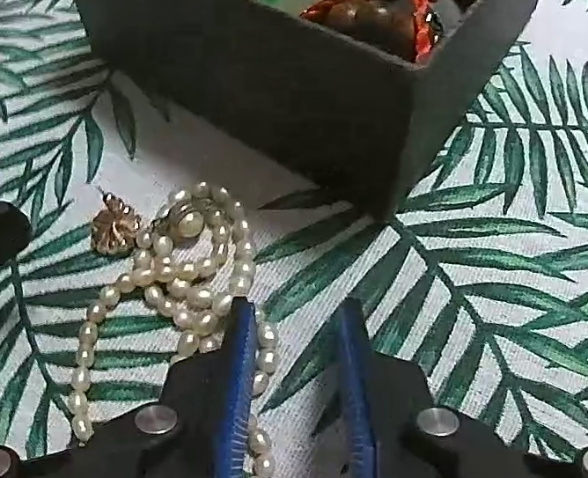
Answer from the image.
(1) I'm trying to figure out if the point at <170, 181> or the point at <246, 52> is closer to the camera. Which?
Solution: the point at <246, 52>
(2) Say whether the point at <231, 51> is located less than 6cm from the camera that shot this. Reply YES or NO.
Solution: NO
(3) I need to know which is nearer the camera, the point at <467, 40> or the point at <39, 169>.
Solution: the point at <467, 40>
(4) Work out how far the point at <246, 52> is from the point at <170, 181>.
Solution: roughly 5.0cm
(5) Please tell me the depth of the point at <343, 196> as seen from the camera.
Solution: roughly 15.0cm
